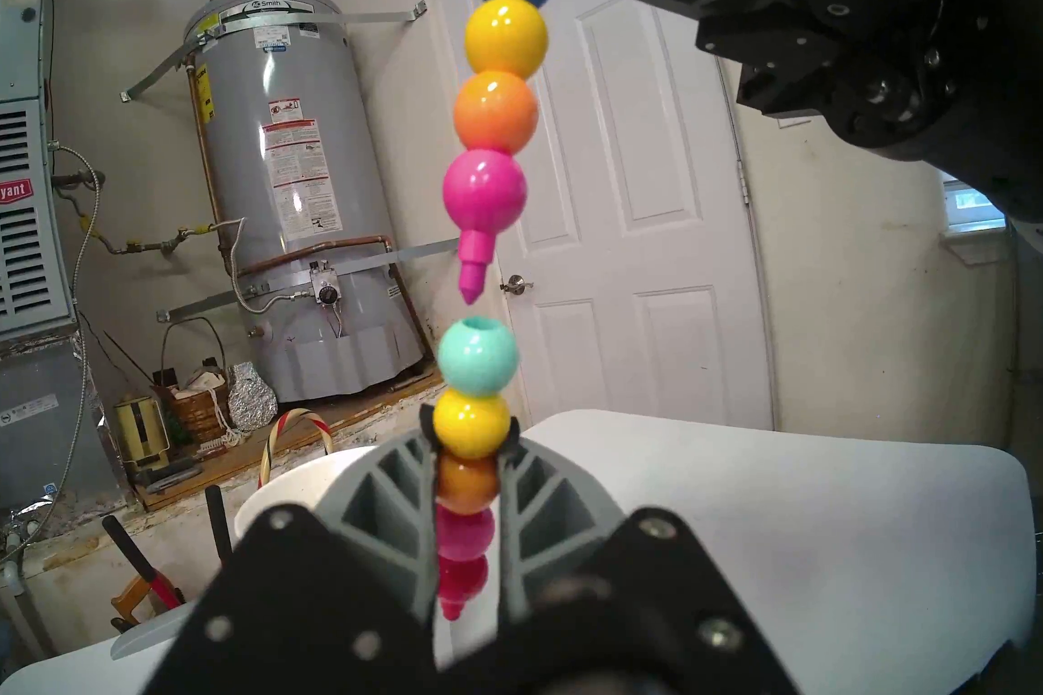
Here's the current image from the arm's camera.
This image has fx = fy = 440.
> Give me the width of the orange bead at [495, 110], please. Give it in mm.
Roughly 18mm
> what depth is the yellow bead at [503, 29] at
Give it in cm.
Roughly 8.7cm
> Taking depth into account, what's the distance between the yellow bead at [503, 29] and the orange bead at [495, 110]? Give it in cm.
Roughly 1.8cm
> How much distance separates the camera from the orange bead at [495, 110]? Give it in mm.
Roughly 87mm
